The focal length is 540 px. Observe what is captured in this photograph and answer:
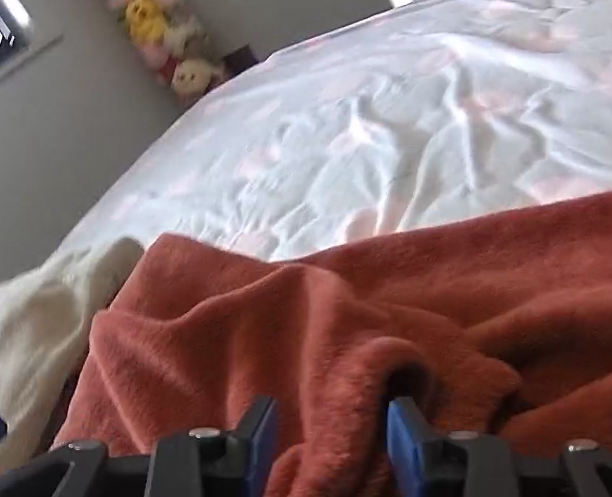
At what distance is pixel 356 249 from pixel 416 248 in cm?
4.2

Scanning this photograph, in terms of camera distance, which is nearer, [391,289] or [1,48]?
[391,289]

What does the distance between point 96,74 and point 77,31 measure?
0.19 m

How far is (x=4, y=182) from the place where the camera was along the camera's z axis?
1582 millimetres

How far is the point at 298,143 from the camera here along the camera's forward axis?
647mm

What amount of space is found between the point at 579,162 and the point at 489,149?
86 millimetres

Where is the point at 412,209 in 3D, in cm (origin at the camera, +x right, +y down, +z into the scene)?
(8.2, -3.1, 41.6)

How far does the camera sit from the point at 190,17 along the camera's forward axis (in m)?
1.99

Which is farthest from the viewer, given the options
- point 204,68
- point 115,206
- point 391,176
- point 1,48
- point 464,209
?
point 204,68

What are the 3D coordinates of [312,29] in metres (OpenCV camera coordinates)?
(0.017, -0.819, 1.943)

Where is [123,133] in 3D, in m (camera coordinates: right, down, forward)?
(-0.691, -0.437, 1.972)

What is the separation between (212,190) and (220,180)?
0.072 ft

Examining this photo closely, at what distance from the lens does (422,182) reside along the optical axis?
43.9 centimetres

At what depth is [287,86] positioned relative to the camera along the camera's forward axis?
881 millimetres

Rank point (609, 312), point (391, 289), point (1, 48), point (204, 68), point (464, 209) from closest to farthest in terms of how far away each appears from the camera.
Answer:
1. point (609, 312)
2. point (391, 289)
3. point (464, 209)
4. point (1, 48)
5. point (204, 68)

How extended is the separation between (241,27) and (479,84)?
1701 millimetres

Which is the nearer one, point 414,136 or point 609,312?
point 609,312

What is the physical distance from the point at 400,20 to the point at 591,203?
2.337 feet

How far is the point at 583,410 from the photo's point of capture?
164mm

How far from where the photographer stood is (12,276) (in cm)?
156.0

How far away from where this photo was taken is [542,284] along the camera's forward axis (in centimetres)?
25.8

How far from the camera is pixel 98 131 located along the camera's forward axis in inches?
74.38

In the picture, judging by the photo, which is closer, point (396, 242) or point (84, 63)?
point (396, 242)
